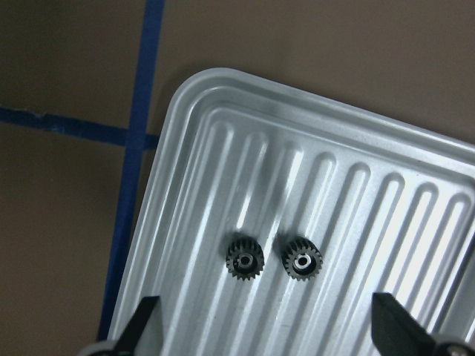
how much do we shift the wrist sideways to center the fingers on the small black toothed bearing gear at pixel <245, 257> It comes to 0.8 cm left.
Along the gripper's axis, how far is the small black toothed bearing gear at pixel <245, 257> ahead of the jaws? Estimated 3.7 cm.
in gripper frame, up/down to the small black toothed bearing gear at pixel <245, 257>? Approximately 0.8 cm up.
